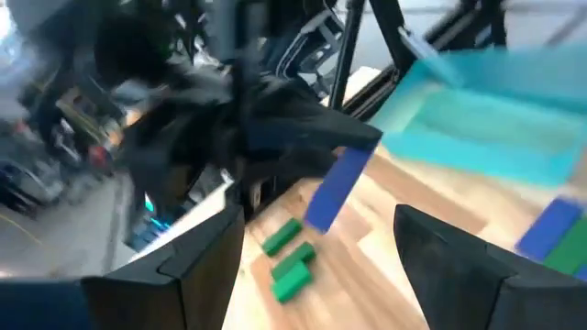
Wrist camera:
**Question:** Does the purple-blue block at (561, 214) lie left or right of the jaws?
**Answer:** right

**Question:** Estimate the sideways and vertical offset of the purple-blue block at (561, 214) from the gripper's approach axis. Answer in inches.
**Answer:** right: 10.4 in / down: 3.7 in

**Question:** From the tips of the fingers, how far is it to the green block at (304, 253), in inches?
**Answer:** ~14.0 in

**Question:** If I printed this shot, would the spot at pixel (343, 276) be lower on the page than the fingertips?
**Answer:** yes

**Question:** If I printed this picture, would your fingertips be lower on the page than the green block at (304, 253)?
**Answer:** no

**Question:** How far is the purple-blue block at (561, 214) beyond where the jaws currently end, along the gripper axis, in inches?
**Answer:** ~6.8 in

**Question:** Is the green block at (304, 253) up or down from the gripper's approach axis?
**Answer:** down

